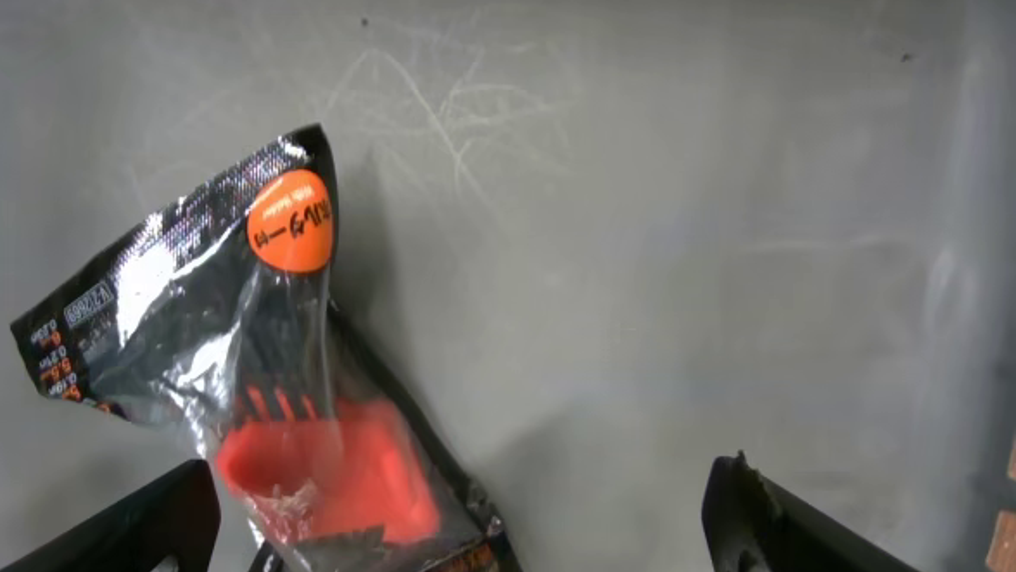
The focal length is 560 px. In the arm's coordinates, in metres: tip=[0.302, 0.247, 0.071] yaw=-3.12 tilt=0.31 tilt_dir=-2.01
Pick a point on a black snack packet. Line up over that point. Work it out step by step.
Black snack packet: at (192, 336)
Where the gripper would land: (432, 382)
Gap right in the image ≈ -0.048 m
Gap up in the image ≈ 0.023 m
Image right, in the arm's axes = (cos(yaw), sin(yaw)) = (cos(-3.12), sin(-3.12)) = (-1.000, -0.022)
Image up, in the arm's axes = (-sin(yaw), cos(yaw)) = (0.022, -1.000)
Move = gap right × image right + gap up × image up = -0.048 × (-1.000, -0.022) + 0.023 × (0.022, -1.000) = (0.049, -0.022) m
Goal = tip + move = (0.302, 0.247) + (0.049, -0.022) = (0.351, 0.225) m
Distance to move = √(0.049² + (-0.022)²) = 0.054 m
Already lined up (within 0.02 m)? 0.054 ≥ 0.02, so no
